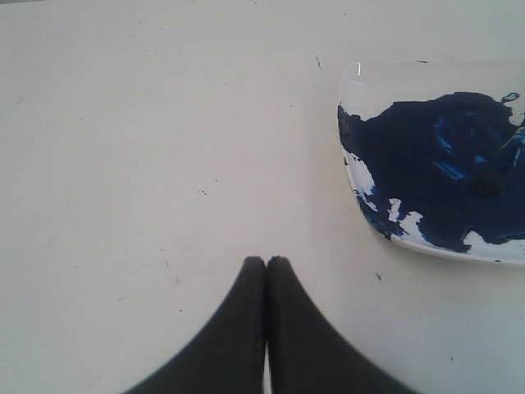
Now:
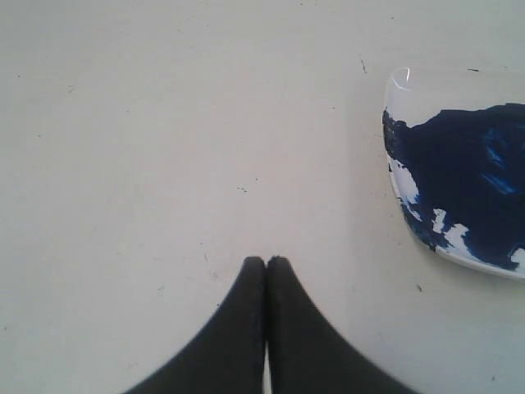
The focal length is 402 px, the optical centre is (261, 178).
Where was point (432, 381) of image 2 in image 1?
[394, 367]
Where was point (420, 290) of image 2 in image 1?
[379, 278]
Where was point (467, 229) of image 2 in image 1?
[421, 216]
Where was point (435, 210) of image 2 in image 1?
[390, 200]
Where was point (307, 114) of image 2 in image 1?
[264, 113]
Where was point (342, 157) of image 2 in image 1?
[300, 153]
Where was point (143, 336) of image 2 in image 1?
[104, 348]
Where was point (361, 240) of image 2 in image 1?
[321, 234]
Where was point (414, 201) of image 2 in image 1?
[370, 192]
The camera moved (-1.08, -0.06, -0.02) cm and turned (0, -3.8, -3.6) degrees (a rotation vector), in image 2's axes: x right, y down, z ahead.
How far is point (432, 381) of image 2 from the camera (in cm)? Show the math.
Same point in image 1: (394, 367)
Lens distortion: small
Without the rotation = (394, 367) rotated by (0, 3.8, 3.6) degrees = (412, 380)
Disparity in x = 412 - 432 = -20 px
Pixels from centre = 412 - 261 = 151 px
Depth = (focal length × move right - pixels from centre × move ahead) / disparity = (402 × (-1.08) - 151 × (-0.02)) / (-20) = (-434.16 - (-3.02)) / (-20) = -431.14 / (-20) = 21.6 cm
